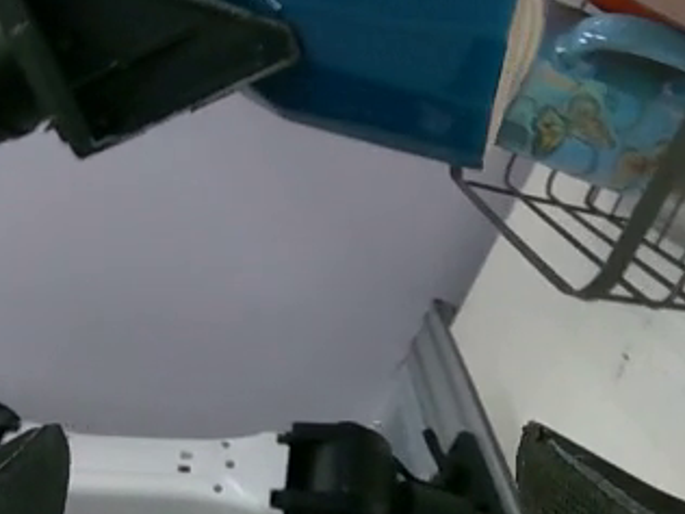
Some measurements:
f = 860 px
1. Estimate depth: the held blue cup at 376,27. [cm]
29.5 centimetres
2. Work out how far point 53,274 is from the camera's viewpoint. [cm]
78.9 centimetres
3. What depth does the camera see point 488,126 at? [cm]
29.8 centimetres
